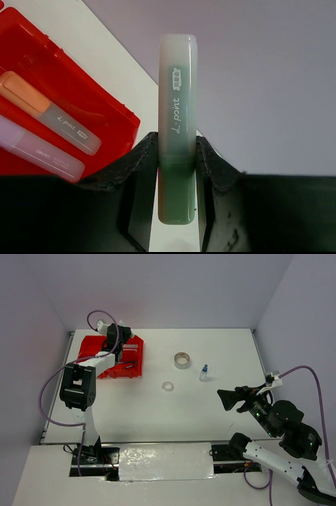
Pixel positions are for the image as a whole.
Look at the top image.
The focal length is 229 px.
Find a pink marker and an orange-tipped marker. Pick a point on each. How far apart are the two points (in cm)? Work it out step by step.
Pink marker: at (38, 148), depth ~ 21.2 cm
Orange-tipped marker: at (49, 114), depth ~ 22.5 cm
Gap across the image ~ 3.2 cm
Depth gap = 22.5 - 21.2 = 1.3 cm
Total distance = sqrt(gap across the image**2 + depth gap**2) = sqrt(3.2**2 + 1.3**2) = 3.5 cm
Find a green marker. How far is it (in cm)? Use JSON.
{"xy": [177, 130], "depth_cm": 13.0}
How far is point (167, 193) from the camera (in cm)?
12.9
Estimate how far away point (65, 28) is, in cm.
26.7
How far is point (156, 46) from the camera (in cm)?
32.0
